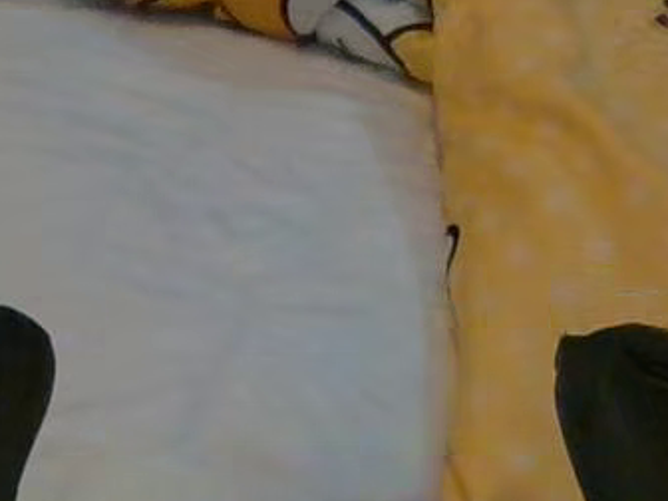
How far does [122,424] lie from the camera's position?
29.6cm

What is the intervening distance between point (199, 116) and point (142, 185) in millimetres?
77

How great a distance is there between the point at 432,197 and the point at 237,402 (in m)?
0.170

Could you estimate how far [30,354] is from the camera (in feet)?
0.301

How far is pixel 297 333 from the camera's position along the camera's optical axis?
344mm

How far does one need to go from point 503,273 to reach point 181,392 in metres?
0.138

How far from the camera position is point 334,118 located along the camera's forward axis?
0.484m

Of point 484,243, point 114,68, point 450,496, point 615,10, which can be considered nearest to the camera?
point 450,496

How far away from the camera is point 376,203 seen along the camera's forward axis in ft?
1.380

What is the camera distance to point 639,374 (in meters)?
0.087

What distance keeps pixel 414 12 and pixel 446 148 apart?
0.428 feet

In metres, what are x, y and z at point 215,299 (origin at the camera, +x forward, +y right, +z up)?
(0.355, -0.053, -0.022)

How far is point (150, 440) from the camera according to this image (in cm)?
29.2

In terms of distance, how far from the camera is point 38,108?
1.540 feet

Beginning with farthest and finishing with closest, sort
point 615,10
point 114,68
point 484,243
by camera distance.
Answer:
point 114,68, point 615,10, point 484,243

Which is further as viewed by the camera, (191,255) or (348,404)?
(191,255)

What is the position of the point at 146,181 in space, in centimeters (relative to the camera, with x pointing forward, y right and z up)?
(42.0, -10.0, 3.6)

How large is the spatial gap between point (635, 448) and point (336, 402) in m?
0.238

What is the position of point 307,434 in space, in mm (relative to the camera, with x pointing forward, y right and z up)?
(307, -11, -71)

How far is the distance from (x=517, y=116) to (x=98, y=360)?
0.701 ft

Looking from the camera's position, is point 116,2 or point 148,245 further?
point 116,2

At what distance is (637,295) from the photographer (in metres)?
0.313

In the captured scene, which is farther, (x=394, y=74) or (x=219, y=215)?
(x=394, y=74)
